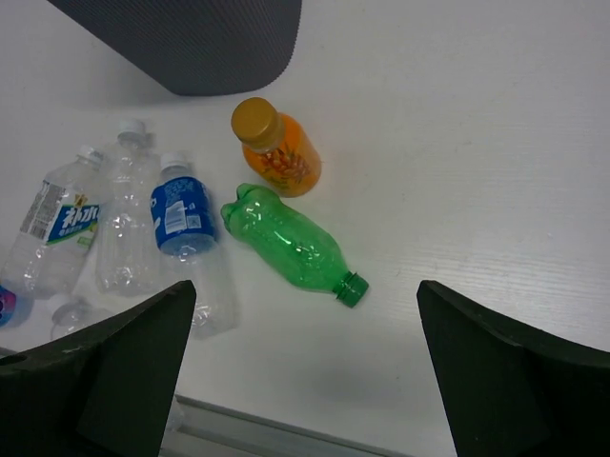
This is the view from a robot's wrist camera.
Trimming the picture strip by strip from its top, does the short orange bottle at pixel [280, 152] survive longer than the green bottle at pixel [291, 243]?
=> No.
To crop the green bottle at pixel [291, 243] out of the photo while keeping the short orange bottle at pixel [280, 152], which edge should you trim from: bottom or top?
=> Bottom.
